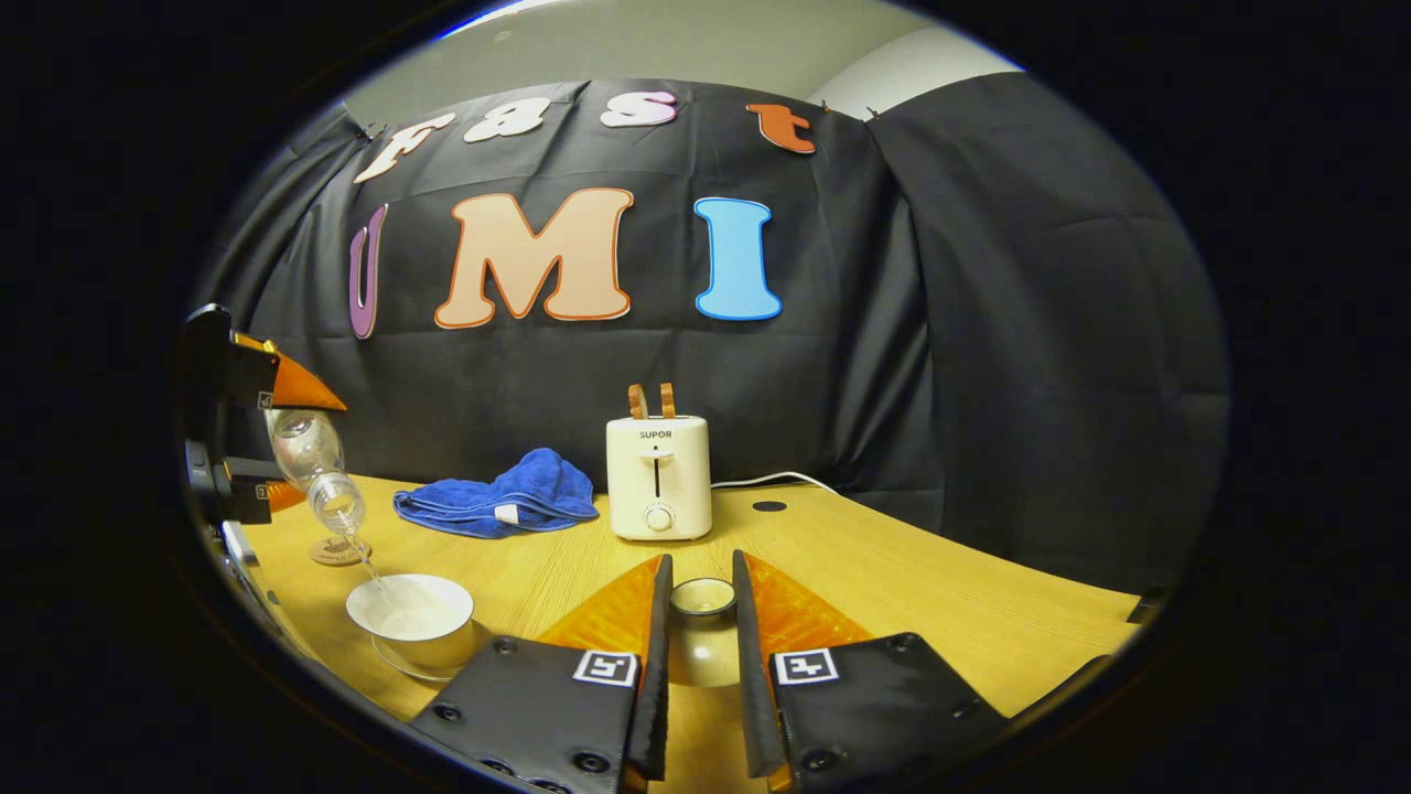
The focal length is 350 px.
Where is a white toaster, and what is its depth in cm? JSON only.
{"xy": [658, 448], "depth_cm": 43.3}
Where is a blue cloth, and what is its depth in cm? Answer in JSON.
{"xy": [541, 492], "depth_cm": 50.0}
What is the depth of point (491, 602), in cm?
23.5
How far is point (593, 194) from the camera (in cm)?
58.9
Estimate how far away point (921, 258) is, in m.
0.700
